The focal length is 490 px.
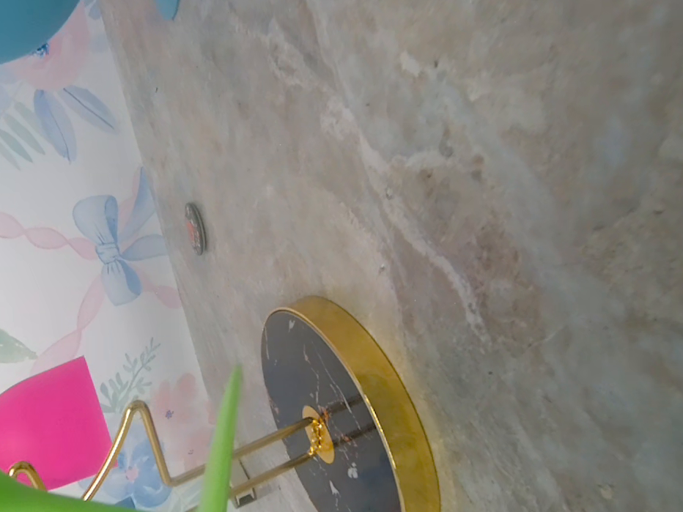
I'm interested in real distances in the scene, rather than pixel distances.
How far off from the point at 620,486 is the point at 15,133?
649mm

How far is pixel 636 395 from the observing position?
0.163 meters

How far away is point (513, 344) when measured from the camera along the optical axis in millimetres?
194

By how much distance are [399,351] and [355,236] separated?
0.056 m

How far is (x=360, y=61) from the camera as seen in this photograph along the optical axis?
219 millimetres

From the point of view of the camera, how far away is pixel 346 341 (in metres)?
0.261

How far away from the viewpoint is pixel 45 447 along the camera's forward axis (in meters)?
0.274

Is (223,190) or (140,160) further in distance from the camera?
(140,160)

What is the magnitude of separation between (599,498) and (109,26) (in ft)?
2.002

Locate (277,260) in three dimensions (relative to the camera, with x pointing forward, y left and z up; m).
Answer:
(0.340, 0.045, -0.003)

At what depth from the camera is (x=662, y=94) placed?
140 millimetres

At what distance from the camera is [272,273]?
35.3cm

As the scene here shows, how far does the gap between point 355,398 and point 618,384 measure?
0.116m

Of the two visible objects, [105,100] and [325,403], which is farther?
[105,100]

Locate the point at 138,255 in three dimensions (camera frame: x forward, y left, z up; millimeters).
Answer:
(637, 276, 4)

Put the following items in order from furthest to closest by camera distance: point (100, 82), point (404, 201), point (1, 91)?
point (100, 82) → point (1, 91) → point (404, 201)

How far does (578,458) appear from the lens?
185mm

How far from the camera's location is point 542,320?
7.14 inches

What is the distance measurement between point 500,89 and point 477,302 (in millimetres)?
69

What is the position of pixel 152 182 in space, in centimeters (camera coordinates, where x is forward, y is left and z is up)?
(58.6, 23.4, 8.7)

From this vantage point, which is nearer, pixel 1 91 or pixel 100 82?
pixel 1 91

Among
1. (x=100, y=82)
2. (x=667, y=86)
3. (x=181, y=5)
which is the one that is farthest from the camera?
(x=100, y=82)

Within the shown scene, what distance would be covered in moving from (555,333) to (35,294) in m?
0.604
